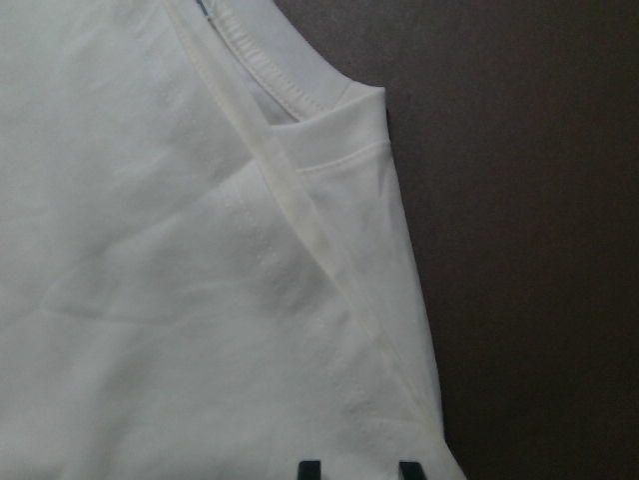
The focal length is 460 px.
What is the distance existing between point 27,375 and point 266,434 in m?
0.104

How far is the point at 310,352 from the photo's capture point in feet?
0.570

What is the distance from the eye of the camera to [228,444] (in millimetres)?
172

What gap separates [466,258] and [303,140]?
80 millimetres

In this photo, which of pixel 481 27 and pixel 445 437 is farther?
pixel 481 27

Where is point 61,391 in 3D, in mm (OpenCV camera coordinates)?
(-105, 62, 186)

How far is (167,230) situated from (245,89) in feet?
0.225

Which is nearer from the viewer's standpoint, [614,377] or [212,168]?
[614,377]

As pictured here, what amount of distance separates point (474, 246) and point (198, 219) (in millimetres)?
111

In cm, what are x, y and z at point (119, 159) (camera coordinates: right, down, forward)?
(-8.8, -3.4, 20.1)

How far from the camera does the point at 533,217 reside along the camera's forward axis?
0.571 ft

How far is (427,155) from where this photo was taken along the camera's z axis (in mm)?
184

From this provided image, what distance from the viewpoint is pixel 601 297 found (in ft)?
0.543

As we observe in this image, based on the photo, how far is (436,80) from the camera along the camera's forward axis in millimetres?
189

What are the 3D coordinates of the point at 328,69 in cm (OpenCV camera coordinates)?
(0.3, -7.2, 19.6)

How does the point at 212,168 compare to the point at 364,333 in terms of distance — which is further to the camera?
the point at 212,168

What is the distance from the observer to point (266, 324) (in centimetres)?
17.9

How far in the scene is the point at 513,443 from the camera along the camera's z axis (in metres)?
0.162

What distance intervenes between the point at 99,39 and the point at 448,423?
8.77 inches

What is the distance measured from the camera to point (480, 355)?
0.553 ft

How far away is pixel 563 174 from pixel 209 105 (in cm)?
14.6
